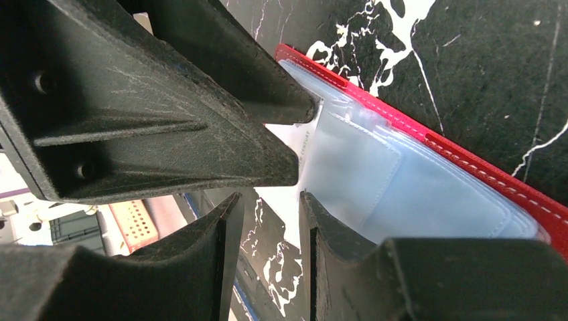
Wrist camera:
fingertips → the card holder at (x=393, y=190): 0.06 metres
